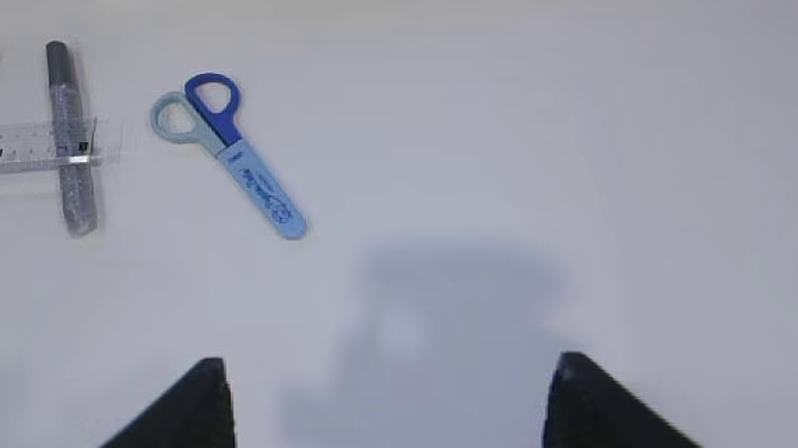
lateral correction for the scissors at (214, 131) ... left
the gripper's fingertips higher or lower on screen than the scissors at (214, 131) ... lower
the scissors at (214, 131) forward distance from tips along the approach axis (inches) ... 11.1
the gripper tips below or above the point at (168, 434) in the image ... above
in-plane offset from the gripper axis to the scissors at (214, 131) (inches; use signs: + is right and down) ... -3.6, 1.5
